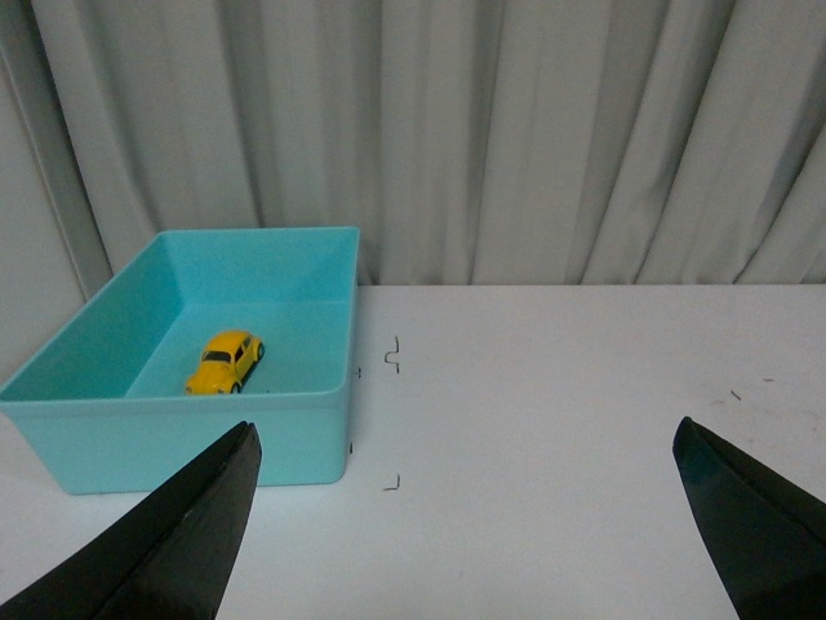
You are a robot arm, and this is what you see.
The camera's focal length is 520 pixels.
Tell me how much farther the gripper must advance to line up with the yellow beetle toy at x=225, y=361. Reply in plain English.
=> The along-axis distance from the fingertips to the yellow beetle toy at x=225, y=361 works out to 30.9 centimeters.
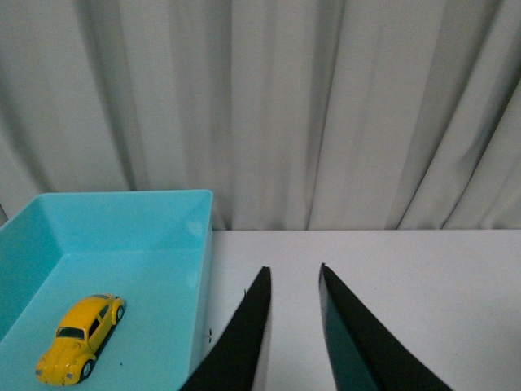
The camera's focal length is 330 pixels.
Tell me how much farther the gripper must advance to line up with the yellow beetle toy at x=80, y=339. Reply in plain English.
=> The along-axis distance from the fingertips to the yellow beetle toy at x=80, y=339 works out to 13.6 centimeters.
